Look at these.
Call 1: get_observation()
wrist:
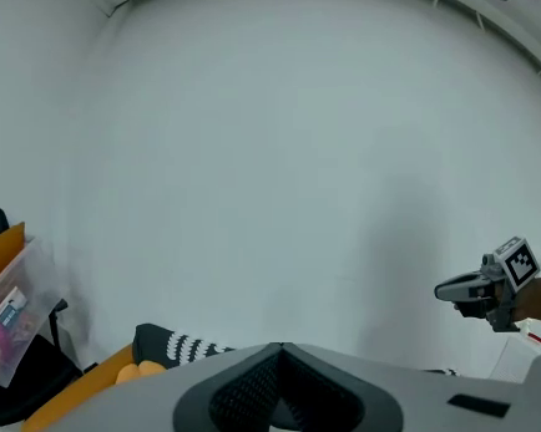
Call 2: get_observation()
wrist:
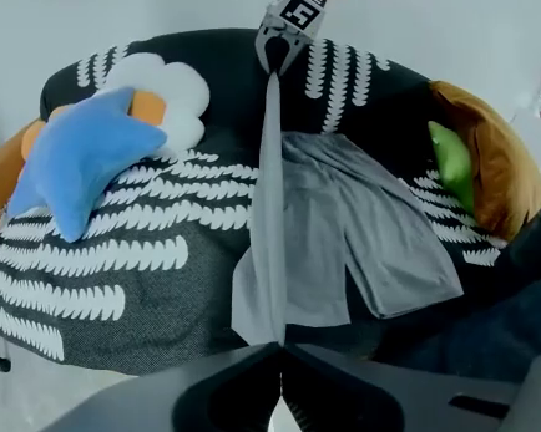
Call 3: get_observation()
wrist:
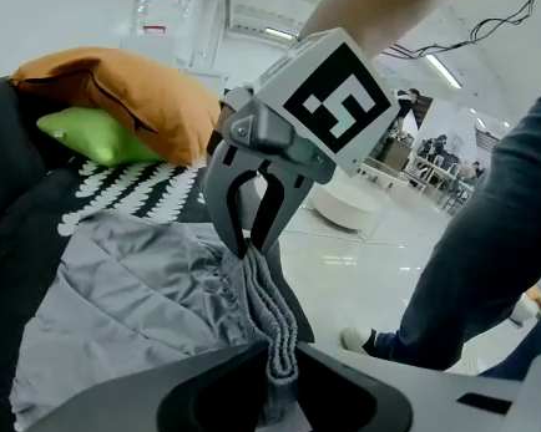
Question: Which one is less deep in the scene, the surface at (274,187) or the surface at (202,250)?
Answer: surface at (274,187)

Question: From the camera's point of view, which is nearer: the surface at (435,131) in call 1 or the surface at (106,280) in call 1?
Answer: surface at (435,131) in call 1

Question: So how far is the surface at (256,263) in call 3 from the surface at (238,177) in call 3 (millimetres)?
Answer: 73

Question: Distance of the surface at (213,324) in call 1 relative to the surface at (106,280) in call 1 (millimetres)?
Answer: 661

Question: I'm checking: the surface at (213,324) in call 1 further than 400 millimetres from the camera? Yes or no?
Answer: yes

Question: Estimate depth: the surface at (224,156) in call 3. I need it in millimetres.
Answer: 136

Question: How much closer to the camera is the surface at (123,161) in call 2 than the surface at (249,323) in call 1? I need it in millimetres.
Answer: 362

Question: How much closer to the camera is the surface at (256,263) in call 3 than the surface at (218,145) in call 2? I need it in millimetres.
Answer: 303

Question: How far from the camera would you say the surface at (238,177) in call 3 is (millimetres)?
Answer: 150

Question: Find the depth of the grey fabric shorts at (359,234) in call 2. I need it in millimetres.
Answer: 282

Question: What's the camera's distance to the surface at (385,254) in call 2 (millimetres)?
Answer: 261

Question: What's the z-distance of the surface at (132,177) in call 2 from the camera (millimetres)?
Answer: 345

